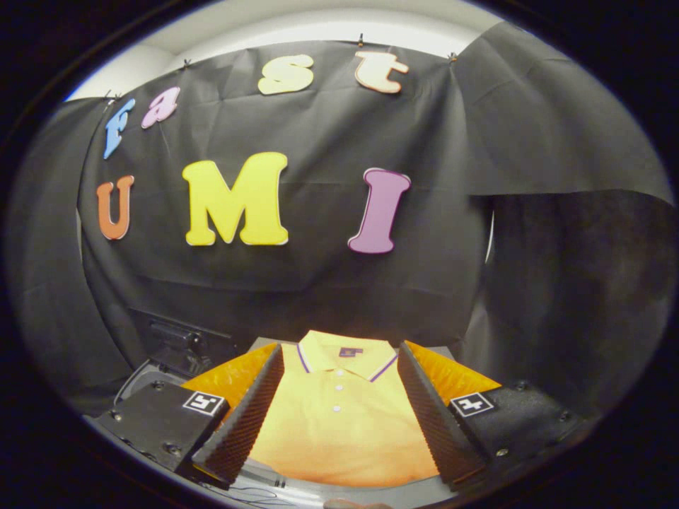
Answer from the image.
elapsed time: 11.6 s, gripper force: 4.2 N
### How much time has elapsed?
11.6 s

### How far does the folded yellow-orange polo shirt at (339, 417) lie from the point of view of this shot? Round it.
~19 centimeters

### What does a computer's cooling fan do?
It moves air to carry heat away from the components.

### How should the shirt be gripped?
Pinch the fabric gently and lift slowly so it doesn't wrinkle or stretch.

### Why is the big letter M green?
The big letter M is actually yellow, not green.

### Which is closest to the camera between point (453, 189) and the black cloth wall at (311, 283)?
point (453, 189)

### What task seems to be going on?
Handling or folding a shirt

### Give the 3D distance separating the folded yellow-orange polo shirt at (339, 417) and the black cloth wall at (311, 283). Round it.
~54 centimeters

